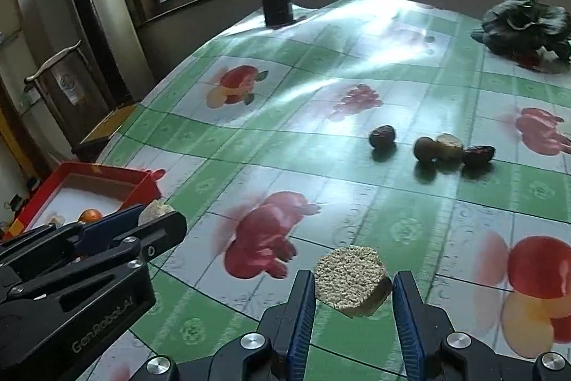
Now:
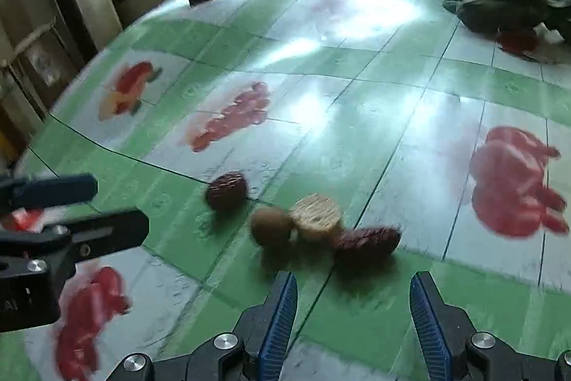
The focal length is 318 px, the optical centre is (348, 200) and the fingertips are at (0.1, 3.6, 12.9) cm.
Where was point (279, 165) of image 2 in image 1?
[407, 127]
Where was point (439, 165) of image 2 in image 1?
[499, 125]
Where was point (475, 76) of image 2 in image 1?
[505, 81]
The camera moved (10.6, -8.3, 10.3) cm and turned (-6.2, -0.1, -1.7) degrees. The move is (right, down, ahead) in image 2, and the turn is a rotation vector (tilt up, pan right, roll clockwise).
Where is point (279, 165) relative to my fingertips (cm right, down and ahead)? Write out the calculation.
Match in image 1: (407, 127)
Lens distortion: small
Corrected for the turn = (407, 127) rotated by (6.2, 0.1, 1.7) degrees = (412, 92)
Disparity in x = 412 − 279 = 133 px
Pixels from centre = 412 − 348 = 64 px
Depth = (focal length × move right − pixels from centre × move ahead) / disparity = (318 × 10.6 − 64 × 10.3) / 133 = (3370.8 − 659.2) / 133 = 2711.6 / 133 = 20.4 cm
Right of the camera = (x − centre x) × depth / focal length = (279 − 348) × 20.4 / 318 = -4.4 cm
Down from the camera = (y − centre y) × depth / focal length = (165 − 200) × 20.4 / 318 = -2.2 cm
Offset = (right, down, depth) − fingertips = (-4.4, -2.2, 20.4) − (0.1, 3.6, 12.9) = (-4.5, -5.8, 7.5) cm
Would the fingertips close on that exact spot? no
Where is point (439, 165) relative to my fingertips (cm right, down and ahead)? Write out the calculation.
Match in image 1: (499, 125)
Lens distortion: too large to triangulate
Estimated depth ≈ 18.2 cm
Right of the camera ≈ 5.4 cm
Down from the camera ≈ -2.1 cm
Offset = (right, down, depth) − fingertips = (5.4, -2.1, 18.2) − (0.1, 3.6, 12.9) = (5.3, -5.7, 5.3) cm
Would the fingertips close on that exact spot? no
